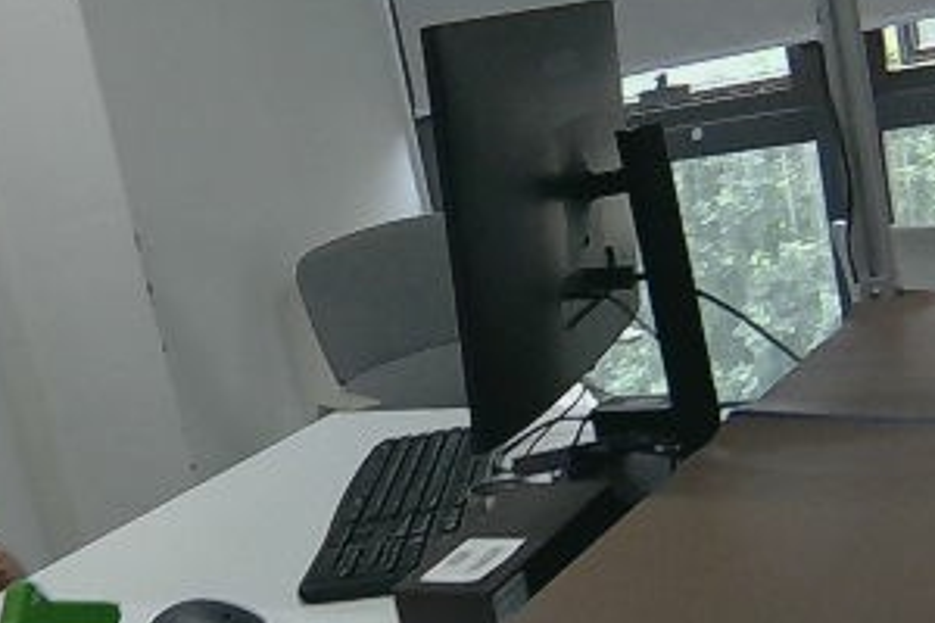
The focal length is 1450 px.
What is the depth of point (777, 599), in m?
0.797
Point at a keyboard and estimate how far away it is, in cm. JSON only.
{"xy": [406, 493], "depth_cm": 139.7}
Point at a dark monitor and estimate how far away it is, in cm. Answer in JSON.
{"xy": [550, 222], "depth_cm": 119.2}
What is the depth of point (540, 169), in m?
1.176
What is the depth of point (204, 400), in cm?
246.5
